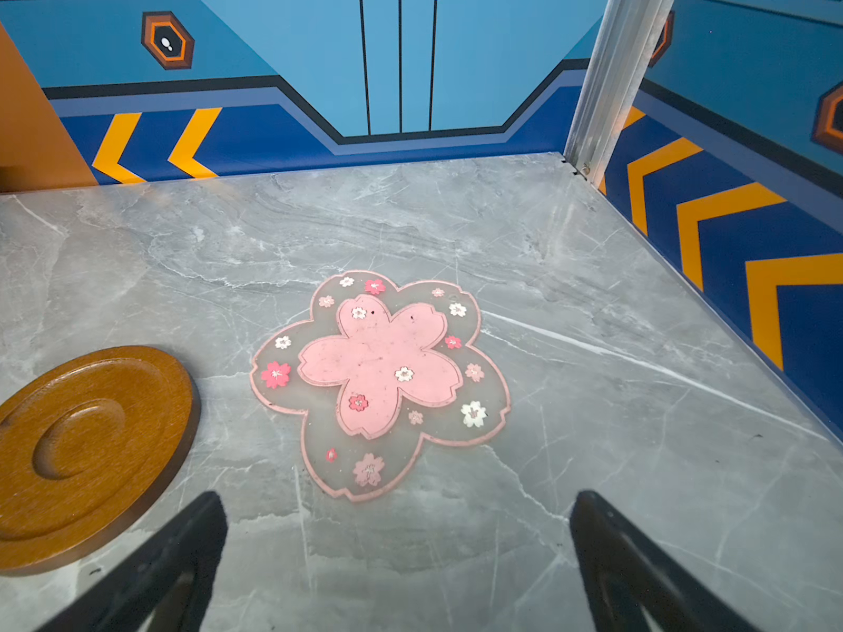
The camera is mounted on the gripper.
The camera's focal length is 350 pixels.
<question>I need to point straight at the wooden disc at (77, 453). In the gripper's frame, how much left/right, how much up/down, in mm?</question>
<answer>Move the gripper 170 mm to the left and 59 mm down.</answer>
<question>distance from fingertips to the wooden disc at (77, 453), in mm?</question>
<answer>194 mm, roughly.</answer>
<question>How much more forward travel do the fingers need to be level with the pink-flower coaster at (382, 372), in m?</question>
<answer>Close to 0.117 m.</answer>
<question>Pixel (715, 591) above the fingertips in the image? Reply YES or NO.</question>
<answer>NO.</answer>
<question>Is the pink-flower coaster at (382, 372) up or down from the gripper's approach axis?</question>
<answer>You'd move down.</answer>
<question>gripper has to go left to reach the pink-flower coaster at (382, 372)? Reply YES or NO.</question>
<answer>YES</answer>
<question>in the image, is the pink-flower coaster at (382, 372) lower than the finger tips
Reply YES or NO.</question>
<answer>NO.</answer>
